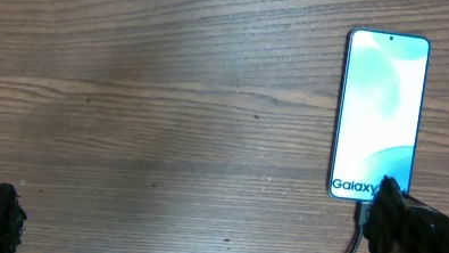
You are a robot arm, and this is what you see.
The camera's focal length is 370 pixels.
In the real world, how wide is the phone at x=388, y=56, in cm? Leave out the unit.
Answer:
7.5
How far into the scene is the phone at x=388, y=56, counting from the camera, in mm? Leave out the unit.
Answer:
338
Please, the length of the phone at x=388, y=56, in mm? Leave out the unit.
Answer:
157
